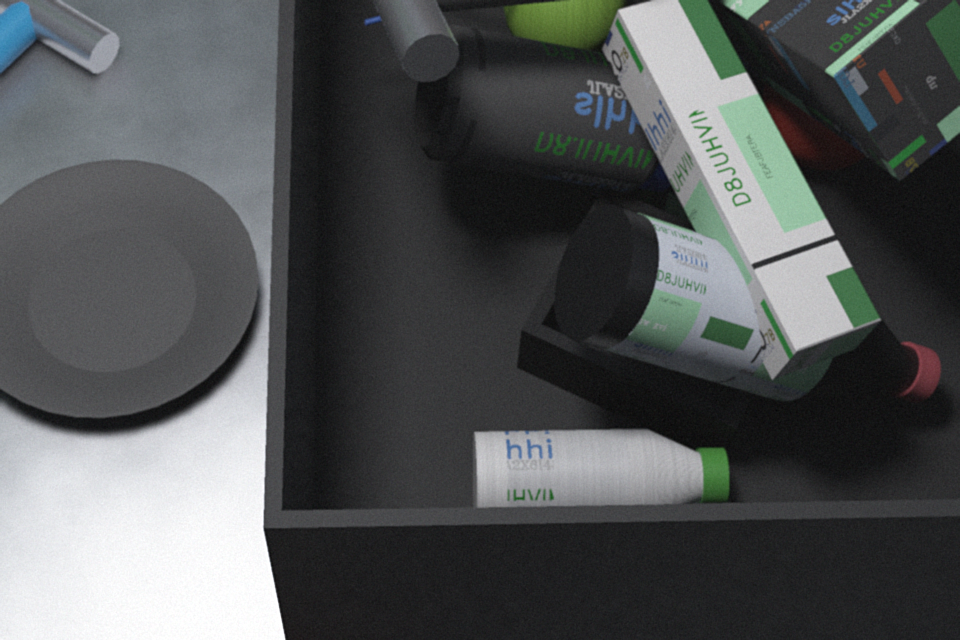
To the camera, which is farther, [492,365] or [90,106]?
[90,106]

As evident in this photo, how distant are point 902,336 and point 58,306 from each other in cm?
47.1

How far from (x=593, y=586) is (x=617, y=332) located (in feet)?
0.434

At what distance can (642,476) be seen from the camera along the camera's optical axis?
2.767 ft

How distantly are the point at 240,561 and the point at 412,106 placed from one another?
0.991 ft

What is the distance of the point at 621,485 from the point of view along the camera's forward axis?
2.765 ft

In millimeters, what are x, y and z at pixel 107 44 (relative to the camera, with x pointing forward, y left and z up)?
(1006, 223, 165)

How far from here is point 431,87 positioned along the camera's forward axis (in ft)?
2.917

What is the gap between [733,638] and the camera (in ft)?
2.545

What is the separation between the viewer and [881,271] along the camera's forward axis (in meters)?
0.966

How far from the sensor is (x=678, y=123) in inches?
32.23

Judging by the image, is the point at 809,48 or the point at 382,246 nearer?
the point at 809,48

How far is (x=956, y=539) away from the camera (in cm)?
67.7

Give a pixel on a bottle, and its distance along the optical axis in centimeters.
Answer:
(593, 469), 84.3 centimeters

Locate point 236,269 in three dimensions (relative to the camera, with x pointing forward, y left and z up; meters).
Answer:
(0.935, 0.135, 0.028)

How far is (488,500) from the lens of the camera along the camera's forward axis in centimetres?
84.1

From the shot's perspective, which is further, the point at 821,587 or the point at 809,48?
the point at 809,48

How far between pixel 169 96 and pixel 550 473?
0.350 m
